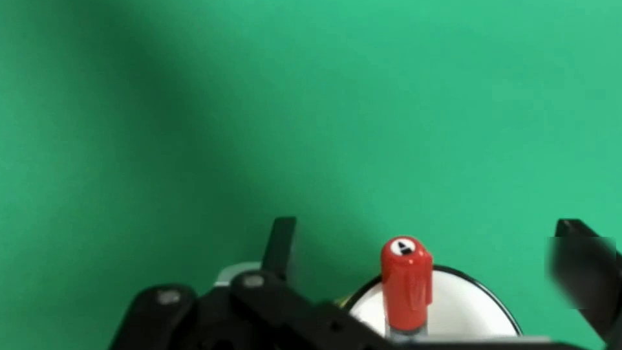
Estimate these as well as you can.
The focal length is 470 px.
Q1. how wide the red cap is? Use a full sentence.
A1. The red cap has a width of 1.8 cm.

